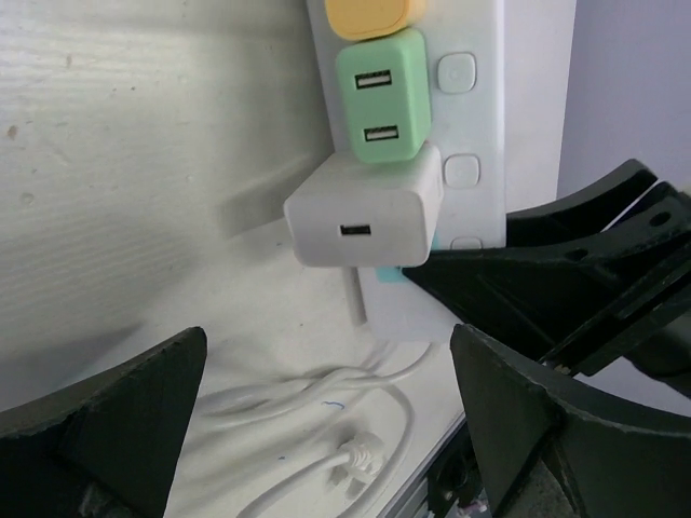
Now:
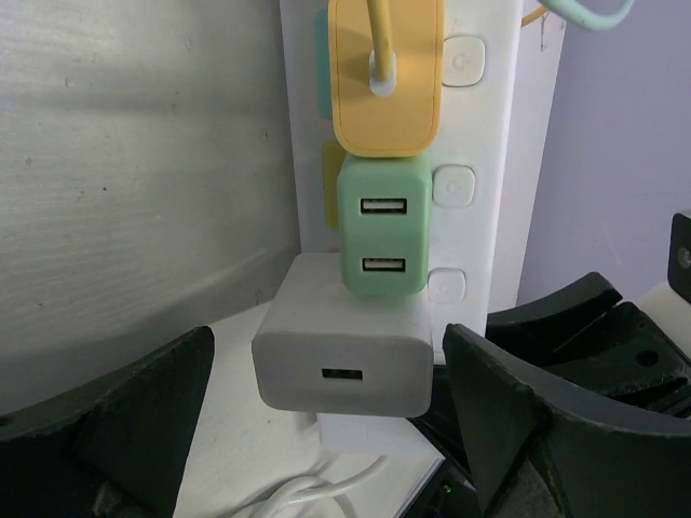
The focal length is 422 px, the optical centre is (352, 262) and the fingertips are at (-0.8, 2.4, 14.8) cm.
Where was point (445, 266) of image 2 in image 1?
[458, 151]
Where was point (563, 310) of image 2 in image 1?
[594, 197]
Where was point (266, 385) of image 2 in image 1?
[299, 246]
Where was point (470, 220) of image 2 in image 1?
[476, 104]
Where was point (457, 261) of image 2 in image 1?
[469, 146]
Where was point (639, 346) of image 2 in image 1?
[655, 211]
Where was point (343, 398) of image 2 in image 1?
[359, 252]
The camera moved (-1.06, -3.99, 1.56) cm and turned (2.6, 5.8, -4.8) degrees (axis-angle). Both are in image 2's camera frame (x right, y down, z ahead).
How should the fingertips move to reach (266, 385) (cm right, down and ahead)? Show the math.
Match in image 1: (299, 246)
Lens distortion: small
Corrected for the turn = (299, 246) rotated by (-2.6, -5.8, 4.8) degrees = (256, 259)
Parallax in y = 259 - 385 = -126 px
Pixels from centre = 259 - 262 = -3 px
Depth = (focal length * move down - pixels from centre * move ahead) / parallax = (422 * (-3.99) - (-3) * 1.56) / (-126) = (-1683.78 - (-4.68)) / (-126) = -1679.1 / (-126) = 13.3 cm
Right of the camera = (x - centre x) * depth / focal length = (266 - 352) * 13.3 / 422 = -2.7 cm
Down from the camera = (y - centre y) * depth / focal length = (385 - 262) * 13.3 / 422 = 3.9 cm
From the fingertips = (right, down, depth) - fingertips = (-2.7, 3.9, 13.3) - (-0.8, 2.4, 14.8) = (-1.9, 1.5, -1.5) cm
Between the fingers? yes
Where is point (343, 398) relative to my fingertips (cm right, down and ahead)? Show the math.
Match in image 1: (359, 252)
Lens distortion: small
Corrected for the turn = (359, 252) rotated by (-2.6, -5.8, 4.8) degrees = (316, 270)
Parallax in y = 270 - 398 = -128 px
Pixels from centre = 270 - 262 = 8 px
Depth = (focal length * move down - pixels from centre * move ahead) / parallax = (422 * (-3.99) - 8 * 1.56) / (-128) = (-1683.78 - 12.48) / (-128) = -1696.26 / (-128) = 13.3 cm
Right of the camera = (x - centre x) * depth / focal length = (343 - 352) * 13.3 / 422 = -0.3 cm
Down from the camera = (y - centre y) * depth / focal length = (398 - 262) * 13.3 / 422 = 4.3 cm
From the fingertips = (right, down, depth) - fingertips = (-0.3, 4.3, 13.3) - (-0.8, 2.4, 14.8) = (0.5, 1.9, -1.5) cm
Between the fingers? yes
